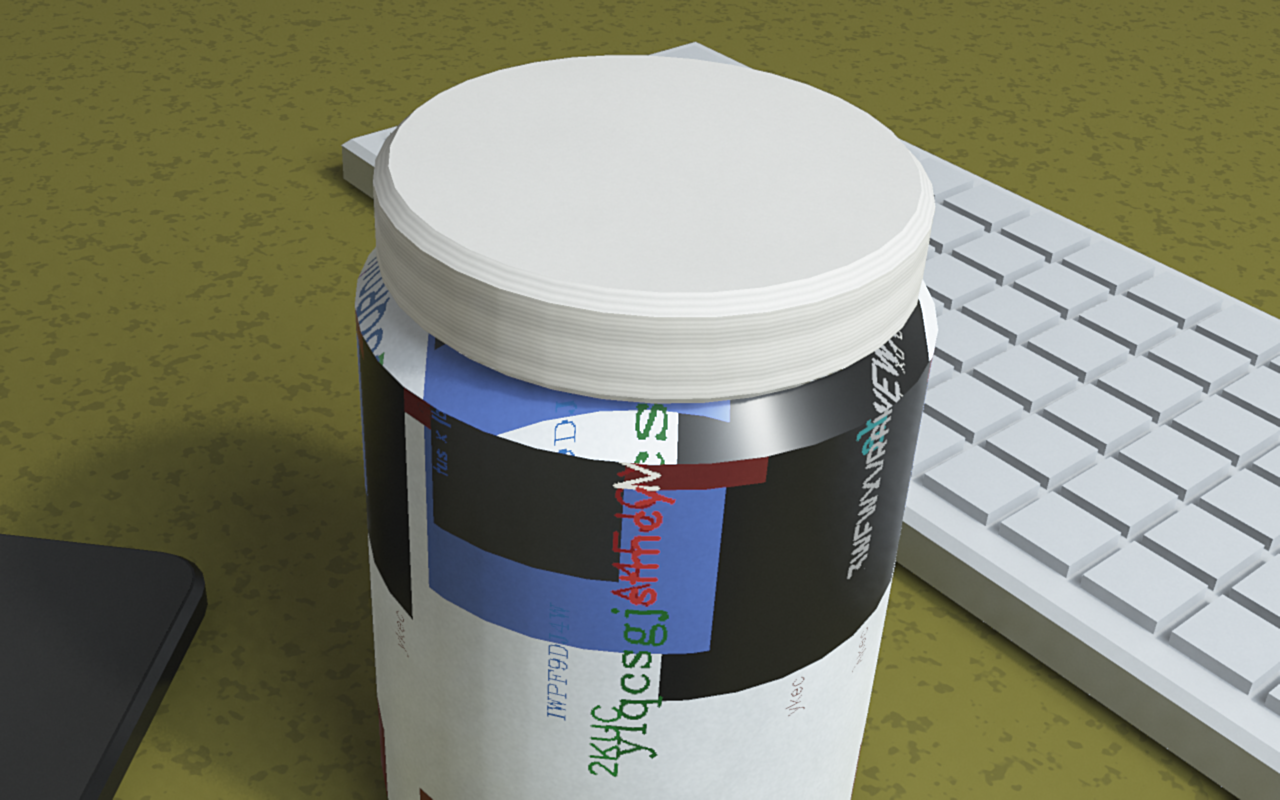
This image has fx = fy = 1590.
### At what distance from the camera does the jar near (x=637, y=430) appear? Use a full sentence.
The jar near (x=637, y=430) has a depth from the camera of 18.4 centimetres.

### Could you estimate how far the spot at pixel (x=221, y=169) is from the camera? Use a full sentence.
The spot at pixel (x=221, y=169) lies at roughly 44.2 centimetres from the camera.

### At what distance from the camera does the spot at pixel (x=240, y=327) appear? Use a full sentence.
The distance between the camera and the spot at pixel (x=240, y=327) comes out to 37.6 centimetres.

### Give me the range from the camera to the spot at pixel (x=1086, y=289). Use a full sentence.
Looking through the camera, the spot at pixel (x=1086, y=289) is about 37.7 centimetres away.

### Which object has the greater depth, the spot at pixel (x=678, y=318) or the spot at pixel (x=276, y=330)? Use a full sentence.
When the spot at pixel (x=678, y=318) and the spot at pixel (x=276, y=330) are compared by camera distance, the farther is the spot at pixel (x=276, y=330).

